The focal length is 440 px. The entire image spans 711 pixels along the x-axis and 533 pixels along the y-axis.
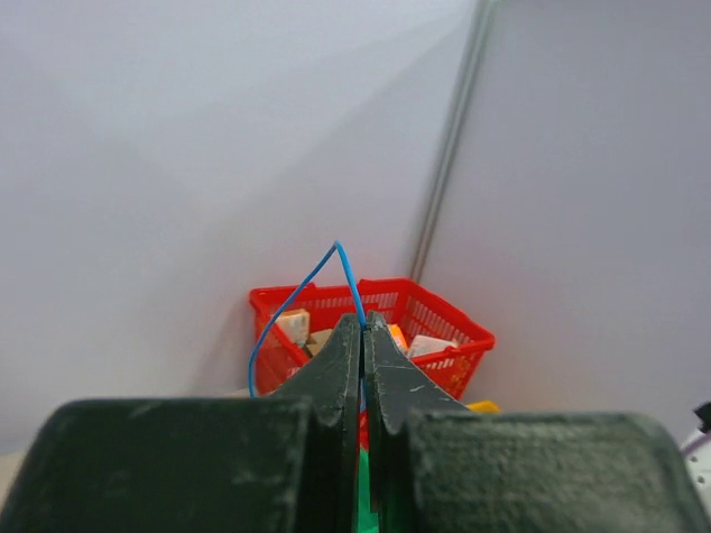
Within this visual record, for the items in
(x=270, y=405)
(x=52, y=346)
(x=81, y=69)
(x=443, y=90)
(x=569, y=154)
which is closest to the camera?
(x=270, y=405)

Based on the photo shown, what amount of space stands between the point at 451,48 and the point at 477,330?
0.645 metres

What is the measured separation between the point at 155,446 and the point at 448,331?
1.035m

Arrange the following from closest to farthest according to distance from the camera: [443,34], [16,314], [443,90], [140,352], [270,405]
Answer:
[270,405] → [16,314] → [140,352] → [443,34] → [443,90]

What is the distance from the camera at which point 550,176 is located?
91.3cm

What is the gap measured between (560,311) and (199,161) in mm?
772

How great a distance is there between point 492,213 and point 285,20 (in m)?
0.603

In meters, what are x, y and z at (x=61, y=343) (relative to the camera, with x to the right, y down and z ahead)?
(-0.487, 0.128, 0.723)

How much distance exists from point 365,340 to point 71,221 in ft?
2.314

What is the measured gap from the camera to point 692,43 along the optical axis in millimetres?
711

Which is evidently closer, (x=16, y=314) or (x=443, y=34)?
(x=16, y=314)

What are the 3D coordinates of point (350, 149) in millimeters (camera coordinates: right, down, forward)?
(-10, -249, 937)

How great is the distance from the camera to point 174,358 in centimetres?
86.9

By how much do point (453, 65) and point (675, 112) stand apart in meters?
0.480

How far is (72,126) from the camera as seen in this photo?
618 millimetres

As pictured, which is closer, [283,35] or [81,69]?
[81,69]

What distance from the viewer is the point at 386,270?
116.7 centimetres

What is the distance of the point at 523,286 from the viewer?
3.218 ft

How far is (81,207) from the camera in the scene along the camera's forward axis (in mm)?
666

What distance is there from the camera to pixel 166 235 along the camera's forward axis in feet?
2.507

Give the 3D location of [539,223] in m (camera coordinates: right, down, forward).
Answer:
(0.399, -0.092, 0.939)

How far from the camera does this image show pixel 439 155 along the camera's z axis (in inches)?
44.10

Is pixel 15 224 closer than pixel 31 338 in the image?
Yes
